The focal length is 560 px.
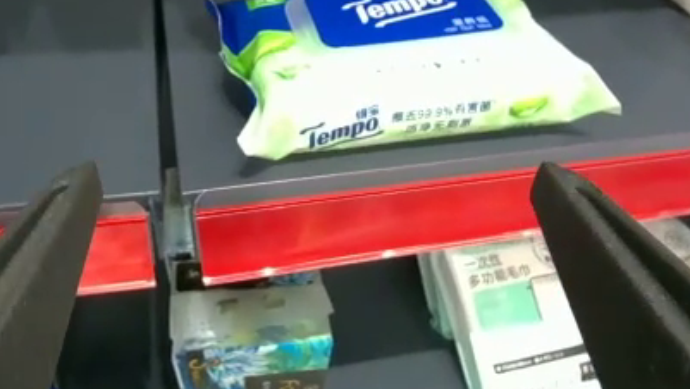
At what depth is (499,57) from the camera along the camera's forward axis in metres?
0.30

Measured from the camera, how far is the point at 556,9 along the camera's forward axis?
1.422 ft

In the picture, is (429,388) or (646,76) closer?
(646,76)

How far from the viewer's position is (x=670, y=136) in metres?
0.34

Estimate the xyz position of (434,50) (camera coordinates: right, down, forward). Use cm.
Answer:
(4.4, -7.1, 29.0)

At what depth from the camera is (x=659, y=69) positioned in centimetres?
38.7

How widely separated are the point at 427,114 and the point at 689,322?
21.3 centimetres

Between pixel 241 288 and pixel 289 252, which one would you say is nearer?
pixel 289 252

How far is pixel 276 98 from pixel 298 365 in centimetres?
29.8

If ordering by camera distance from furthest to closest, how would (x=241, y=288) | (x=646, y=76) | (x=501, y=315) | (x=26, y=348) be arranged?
(x=501, y=315) > (x=241, y=288) > (x=646, y=76) > (x=26, y=348)

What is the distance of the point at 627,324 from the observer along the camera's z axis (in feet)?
0.32

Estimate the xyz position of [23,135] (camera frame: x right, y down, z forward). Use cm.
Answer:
(-17.1, -3.2, 28.5)

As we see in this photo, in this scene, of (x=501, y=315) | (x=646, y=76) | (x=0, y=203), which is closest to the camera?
(x=0, y=203)

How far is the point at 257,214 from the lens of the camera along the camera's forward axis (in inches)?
10.83

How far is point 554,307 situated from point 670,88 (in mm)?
357

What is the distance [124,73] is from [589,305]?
0.30 metres

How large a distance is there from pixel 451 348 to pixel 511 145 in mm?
438

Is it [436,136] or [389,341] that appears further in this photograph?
[389,341]

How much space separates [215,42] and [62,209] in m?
0.29

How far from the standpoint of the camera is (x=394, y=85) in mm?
281

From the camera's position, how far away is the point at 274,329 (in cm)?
45.3

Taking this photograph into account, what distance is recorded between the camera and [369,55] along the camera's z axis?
0.922 feet

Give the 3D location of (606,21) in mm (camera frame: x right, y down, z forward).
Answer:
(182, -122, 426)
